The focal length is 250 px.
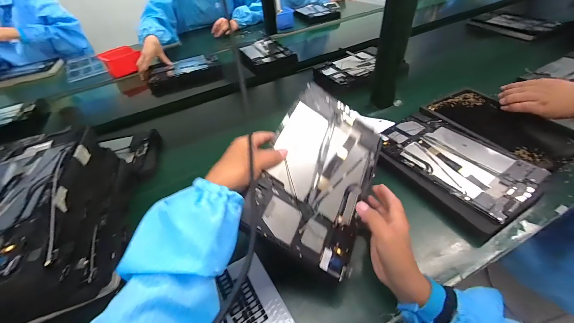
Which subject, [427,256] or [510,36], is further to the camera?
[510,36]

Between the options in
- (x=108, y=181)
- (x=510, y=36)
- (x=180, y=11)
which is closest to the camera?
(x=108, y=181)

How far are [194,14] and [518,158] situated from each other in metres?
1.295

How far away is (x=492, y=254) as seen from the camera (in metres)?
0.338

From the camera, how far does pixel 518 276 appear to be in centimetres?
76.6

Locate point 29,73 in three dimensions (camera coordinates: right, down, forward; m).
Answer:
(-1.023, -0.351, 0.981)

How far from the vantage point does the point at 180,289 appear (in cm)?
20.3

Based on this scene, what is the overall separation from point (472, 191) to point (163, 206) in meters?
0.433

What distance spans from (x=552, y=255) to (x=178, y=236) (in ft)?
2.849

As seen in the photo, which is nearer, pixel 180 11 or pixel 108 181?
pixel 108 181

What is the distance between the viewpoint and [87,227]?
328mm

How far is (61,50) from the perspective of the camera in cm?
107.1

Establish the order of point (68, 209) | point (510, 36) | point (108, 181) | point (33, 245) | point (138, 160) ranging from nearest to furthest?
1. point (33, 245)
2. point (68, 209)
3. point (108, 181)
4. point (138, 160)
5. point (510, 36)

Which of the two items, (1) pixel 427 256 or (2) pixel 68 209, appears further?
(1) pixel 427 256

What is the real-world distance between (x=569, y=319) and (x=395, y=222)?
3.331 feet

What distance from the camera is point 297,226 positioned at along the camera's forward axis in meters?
0.285

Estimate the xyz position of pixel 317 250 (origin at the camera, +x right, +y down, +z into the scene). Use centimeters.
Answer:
(3.5, 10.3, 28.5)

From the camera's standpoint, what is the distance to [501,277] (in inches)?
36.08

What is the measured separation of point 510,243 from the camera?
34.7cm

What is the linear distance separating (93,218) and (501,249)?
56.9cm

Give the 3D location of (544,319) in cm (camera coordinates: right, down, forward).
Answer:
(88.8, 54.4, 85.1)

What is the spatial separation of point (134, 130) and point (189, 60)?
0.357 m

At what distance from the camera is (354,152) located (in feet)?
1.220
